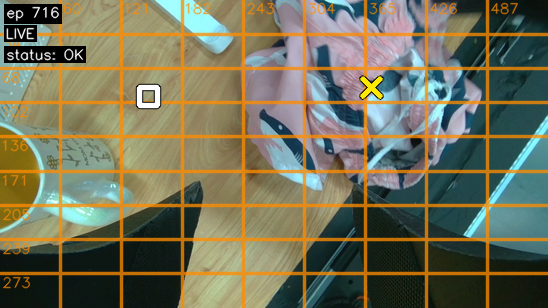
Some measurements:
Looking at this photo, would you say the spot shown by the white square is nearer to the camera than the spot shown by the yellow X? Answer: No
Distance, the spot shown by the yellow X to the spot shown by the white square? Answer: 25.1 cm
